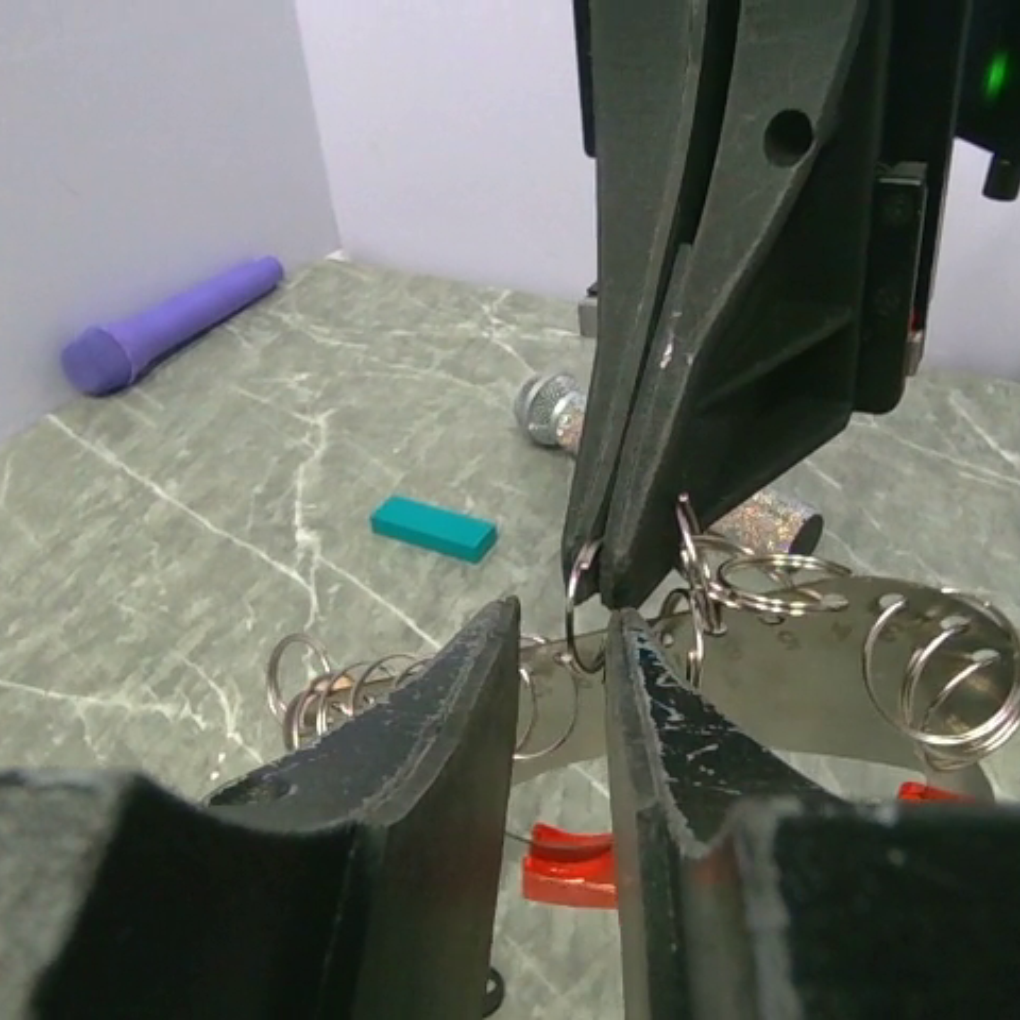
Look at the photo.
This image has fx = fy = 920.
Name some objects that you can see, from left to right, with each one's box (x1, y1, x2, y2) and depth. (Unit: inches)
purple cylinder: [62, 257, 283, 395]; 27.2 in
teal rectangular block: [370, 495, 499, 563]; 21.8 in

